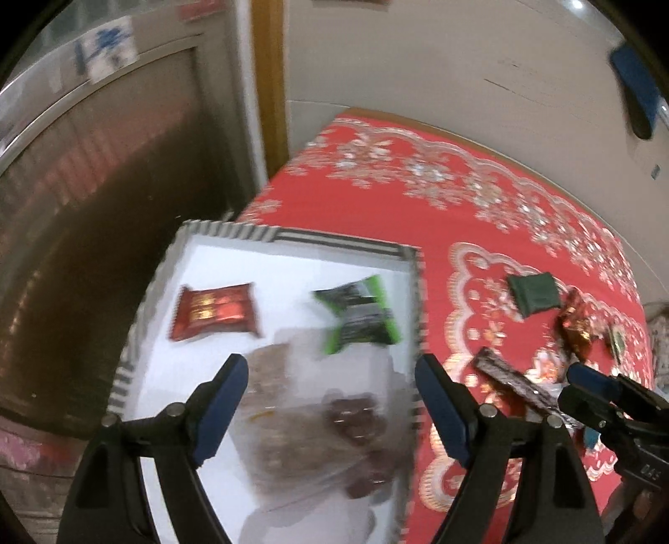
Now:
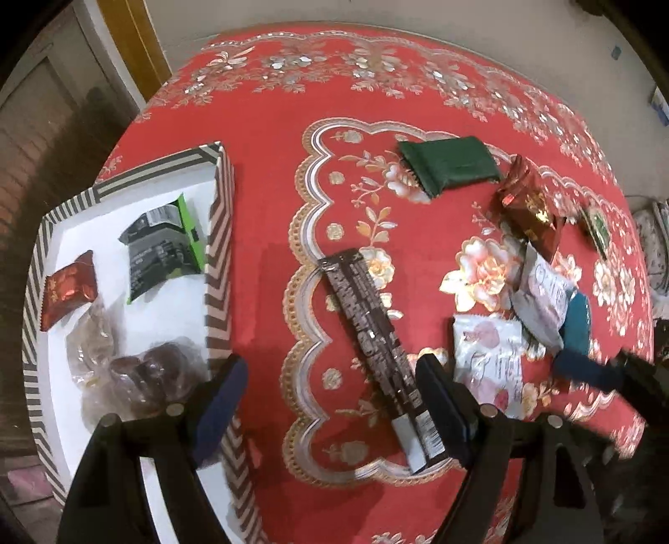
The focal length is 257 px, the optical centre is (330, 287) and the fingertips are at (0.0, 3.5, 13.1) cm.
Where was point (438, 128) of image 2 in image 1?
[528, 263]
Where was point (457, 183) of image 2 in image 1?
[538, 309]
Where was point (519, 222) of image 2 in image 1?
[570, 339]
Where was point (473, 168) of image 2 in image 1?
[548, 299]
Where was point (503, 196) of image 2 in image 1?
[563, 320]
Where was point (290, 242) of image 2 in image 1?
[445, 336]
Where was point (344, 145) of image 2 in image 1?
[476, 269]
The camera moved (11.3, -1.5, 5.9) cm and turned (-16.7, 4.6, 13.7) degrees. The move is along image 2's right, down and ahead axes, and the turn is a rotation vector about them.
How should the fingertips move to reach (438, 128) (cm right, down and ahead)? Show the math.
Same point in image 1: (528, 263)
Lens distortion: too large to triangulate
Depth by eye ≈ 19.5 cm
Right of the camera ≈ 10.4 cm
Down from the camera ≈ -15.2 cm
Offset = (right, down, depth) - fingertips = (10.4, -15.2, 19.5) - (0.0, 3.5, 13.1) = (10.4, -18.7, 6.4) cm
If I closed now, would that point be between the fingertips? no
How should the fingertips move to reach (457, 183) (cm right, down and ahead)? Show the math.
Same point in image 1: (538, 309)
Lens distortion: too large to triangulate
Depth by eye ≈ 17.0 cm
Right of the camera ≈ 9.9 cm
Down from the camera ≈ -8.1 cm
Offset = (right, down, depth) - fingertips = (9.9, -8.1, 17.0) - (0.0, 3.5, 13.1) = (9.9, -11.6, 3.9) cm
If I closed now, would that point be between the fingertips? no
